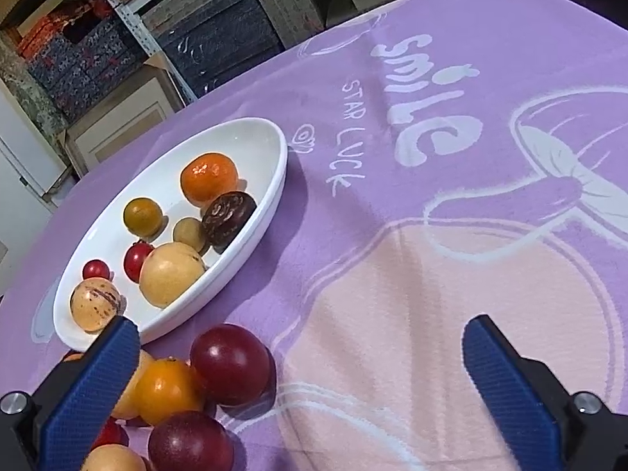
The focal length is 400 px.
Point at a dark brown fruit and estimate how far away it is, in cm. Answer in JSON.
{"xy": [229, 212], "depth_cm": 26.5}
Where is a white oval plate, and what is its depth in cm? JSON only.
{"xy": [254, 142], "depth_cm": 34.8}
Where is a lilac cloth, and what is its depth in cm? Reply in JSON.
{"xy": [546, 177], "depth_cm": 18.6}
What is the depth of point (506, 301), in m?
0.152
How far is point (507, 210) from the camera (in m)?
0.186
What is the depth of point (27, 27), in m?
1.314
